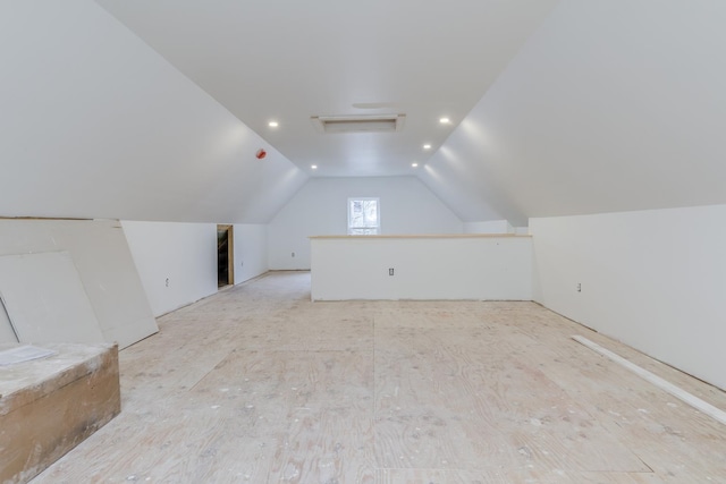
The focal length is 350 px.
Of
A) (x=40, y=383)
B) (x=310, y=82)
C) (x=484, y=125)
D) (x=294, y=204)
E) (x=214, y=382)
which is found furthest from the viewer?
(x=294, y=204)

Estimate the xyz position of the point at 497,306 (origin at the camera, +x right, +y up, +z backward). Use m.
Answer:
(1.66, -0.80, -4.39)

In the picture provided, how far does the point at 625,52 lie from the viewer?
5.84ft

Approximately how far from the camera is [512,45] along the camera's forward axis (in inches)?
91.3

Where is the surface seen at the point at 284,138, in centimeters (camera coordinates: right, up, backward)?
(-102, 133, -457)

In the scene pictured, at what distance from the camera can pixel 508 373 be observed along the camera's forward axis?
2354mm

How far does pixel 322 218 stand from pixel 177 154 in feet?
16.5

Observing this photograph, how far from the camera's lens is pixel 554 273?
4.09 meters

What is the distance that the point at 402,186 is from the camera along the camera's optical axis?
8219mm

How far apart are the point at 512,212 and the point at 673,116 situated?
3.36 metres

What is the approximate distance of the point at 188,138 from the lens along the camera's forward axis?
325 centimetres

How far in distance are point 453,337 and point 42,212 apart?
3370mm

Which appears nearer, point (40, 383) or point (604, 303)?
point (40, 383)

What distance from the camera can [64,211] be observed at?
2.75 metres

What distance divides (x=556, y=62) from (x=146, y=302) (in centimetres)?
381

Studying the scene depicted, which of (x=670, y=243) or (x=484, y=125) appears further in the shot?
(x=484, y=125)

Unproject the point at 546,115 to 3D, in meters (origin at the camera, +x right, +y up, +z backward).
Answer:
(1.39, 0.96, -2.69)

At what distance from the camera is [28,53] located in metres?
1.69

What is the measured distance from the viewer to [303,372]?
2.39 metres

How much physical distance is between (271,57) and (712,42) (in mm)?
2322

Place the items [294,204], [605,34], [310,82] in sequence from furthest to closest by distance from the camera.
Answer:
1. [294,204]
2. [310,82]
3. [605,34]

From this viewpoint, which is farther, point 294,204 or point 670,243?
point 294,204

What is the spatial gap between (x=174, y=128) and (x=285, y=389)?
2.30 metres
